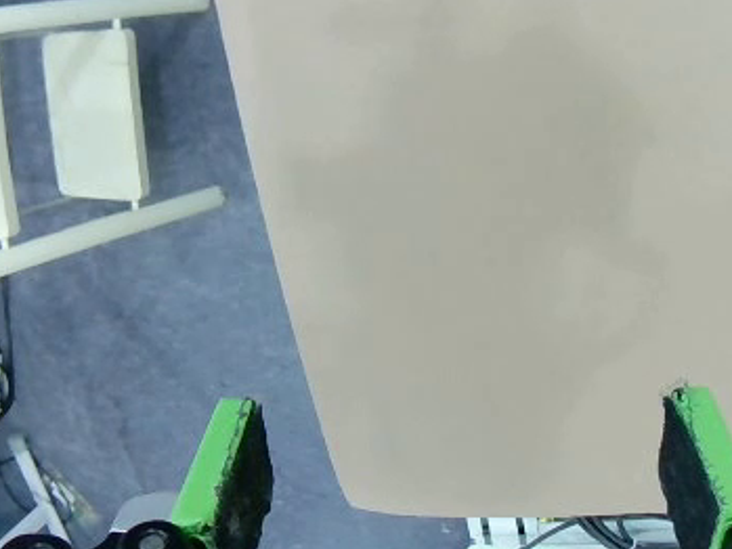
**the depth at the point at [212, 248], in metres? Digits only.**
1.44

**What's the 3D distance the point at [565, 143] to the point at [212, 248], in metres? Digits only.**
1.18

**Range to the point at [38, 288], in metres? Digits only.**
1.68

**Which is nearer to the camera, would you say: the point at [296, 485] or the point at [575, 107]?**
point at [575, 107]

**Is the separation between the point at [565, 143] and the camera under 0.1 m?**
nope

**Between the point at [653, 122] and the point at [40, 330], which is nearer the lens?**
point at [653, 122]

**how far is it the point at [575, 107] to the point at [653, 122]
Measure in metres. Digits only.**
0.03

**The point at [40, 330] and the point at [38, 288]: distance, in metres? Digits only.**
0.12

